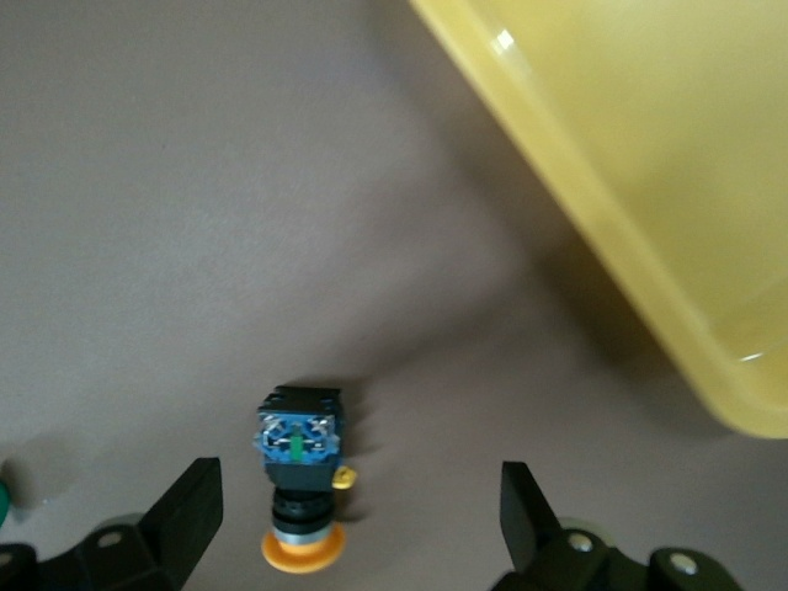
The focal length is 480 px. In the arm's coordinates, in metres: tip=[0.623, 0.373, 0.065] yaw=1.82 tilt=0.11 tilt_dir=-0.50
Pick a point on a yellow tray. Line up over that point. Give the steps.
Yellow tray: at (644, 107)
Going straight down, the gripper lands at: (383, 392)
Error right in the picture ≈ 0.112 m
Error up in the picture ≈ 0.128 m
Picture right, in the arm's axes = (cos(yaw), sin(yaw)) = (cos(1.82), sin(1.82)) = (-0.247, 0.969)
Picture up, in the arm's axes = (-sin(yaw), cos(yaw)) = (-0.969, -0.247)
Move = error right × picture right + error up × picture up = 0.112 × (-0.247, 0.969) + 0.128 × (-0.969, -0.247) = (-0.152, 0.077) m
Target = tip + move = (0.623, 0.373) + (-0.152, 0.077) = (0.471, 0.450) m
Length of the move = √((-0.152)² + 0.077²) = 0.170 m
Lined up already (within 0.02 m)? 0.170 ≥ 0.02, so no
